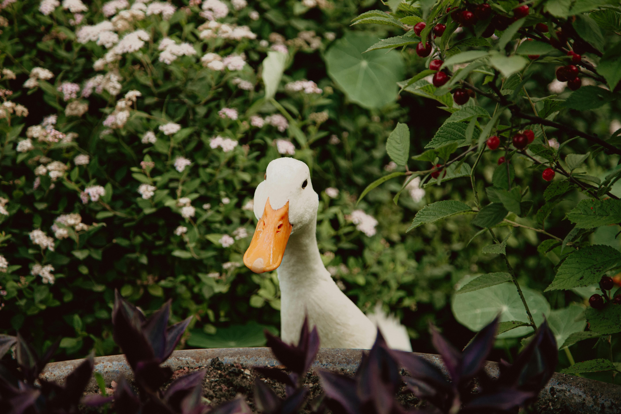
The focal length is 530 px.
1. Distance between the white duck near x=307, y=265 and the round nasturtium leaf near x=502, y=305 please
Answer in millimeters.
I'd say 231 millimeters.
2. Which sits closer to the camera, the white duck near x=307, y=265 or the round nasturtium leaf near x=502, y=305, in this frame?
The nearer one is the white duck.
